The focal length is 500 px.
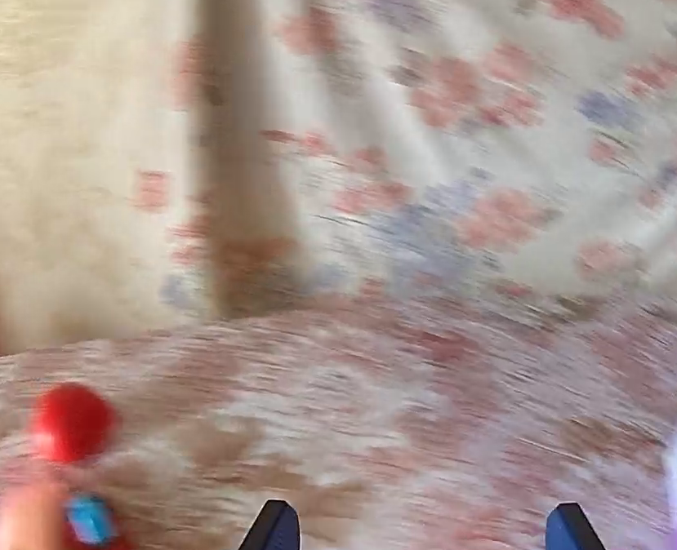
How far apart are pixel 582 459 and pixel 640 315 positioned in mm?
314

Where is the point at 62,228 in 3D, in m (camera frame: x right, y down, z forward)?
(-0.441, -0.093, 0.719)

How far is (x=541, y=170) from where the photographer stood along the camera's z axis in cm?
72.2

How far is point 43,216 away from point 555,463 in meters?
0.775

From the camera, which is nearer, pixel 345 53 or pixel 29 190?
pixel 345 53

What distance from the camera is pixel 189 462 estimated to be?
13.20 inches

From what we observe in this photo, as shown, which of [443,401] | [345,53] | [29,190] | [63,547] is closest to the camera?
[63,547]

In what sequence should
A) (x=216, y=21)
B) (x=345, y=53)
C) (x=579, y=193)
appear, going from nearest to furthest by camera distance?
(x=216, y=21) < (x=345, y=53) < (x=579, y=193)

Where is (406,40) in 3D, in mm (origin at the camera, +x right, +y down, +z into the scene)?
(76, -314, 612)

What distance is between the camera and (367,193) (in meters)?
0.696

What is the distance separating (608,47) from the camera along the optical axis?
25.33 inches

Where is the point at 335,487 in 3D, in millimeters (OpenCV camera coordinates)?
(-5, 141, 315)

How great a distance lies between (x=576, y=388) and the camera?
415 mm

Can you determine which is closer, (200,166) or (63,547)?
(63,547)

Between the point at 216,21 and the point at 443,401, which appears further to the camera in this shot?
the point at 216,21

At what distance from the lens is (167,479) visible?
320mm

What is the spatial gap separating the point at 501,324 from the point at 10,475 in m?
0.491

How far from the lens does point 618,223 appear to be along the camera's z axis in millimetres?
789

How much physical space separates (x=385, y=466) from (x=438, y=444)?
0.046 metres

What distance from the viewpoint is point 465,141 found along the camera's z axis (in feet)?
2.249

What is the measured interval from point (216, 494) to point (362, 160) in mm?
486

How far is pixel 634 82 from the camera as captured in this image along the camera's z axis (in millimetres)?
675

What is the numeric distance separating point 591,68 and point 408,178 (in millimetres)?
337
